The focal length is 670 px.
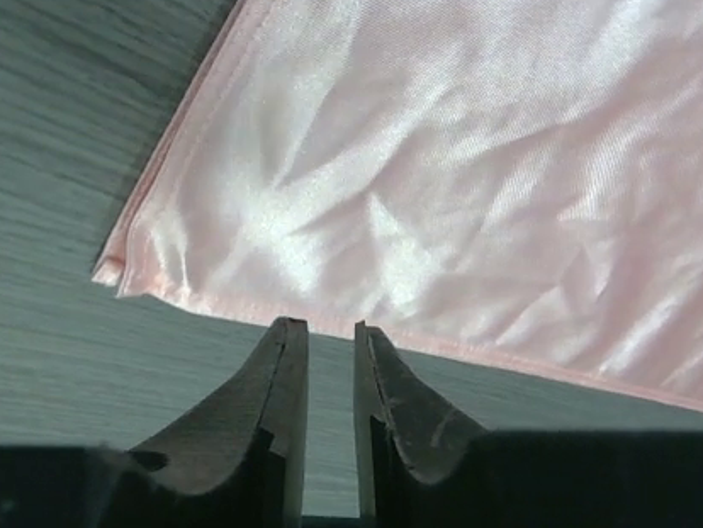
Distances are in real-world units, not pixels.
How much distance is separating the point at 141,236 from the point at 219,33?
5.9 cm

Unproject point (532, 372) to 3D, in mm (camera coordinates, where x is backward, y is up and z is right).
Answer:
(-305, -49, 82)

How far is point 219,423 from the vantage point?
0.282 feet

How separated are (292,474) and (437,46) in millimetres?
120

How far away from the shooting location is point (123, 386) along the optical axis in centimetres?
21.2

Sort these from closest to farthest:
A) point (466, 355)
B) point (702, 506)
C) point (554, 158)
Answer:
point (702, 506), point (554, 158), point (466, 355)

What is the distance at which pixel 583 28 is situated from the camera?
7.16 inches

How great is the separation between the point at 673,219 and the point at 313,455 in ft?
0.574

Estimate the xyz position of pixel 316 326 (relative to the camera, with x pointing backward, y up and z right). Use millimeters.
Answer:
(-227, -21, -12)

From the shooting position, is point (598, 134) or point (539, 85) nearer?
point (539, 85)

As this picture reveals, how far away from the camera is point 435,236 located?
0.218m

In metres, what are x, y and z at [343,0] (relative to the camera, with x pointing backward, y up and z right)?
(-0.152, 0.061, -0.002)

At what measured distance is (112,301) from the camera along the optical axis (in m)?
0.187

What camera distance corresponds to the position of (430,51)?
0.170 meters

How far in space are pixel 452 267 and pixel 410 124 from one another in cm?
6.5

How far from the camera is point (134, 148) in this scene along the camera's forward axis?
0.158 m

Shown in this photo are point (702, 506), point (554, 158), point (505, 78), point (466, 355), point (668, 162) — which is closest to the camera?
point (702, 506)

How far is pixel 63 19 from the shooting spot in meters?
0.133

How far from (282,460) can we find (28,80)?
107mm

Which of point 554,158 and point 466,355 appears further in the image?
point 466,355

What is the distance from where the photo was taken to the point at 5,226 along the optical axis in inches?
6.27

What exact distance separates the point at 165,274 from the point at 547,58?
12.3 centimetres

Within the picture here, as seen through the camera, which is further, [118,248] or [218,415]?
[118,248]
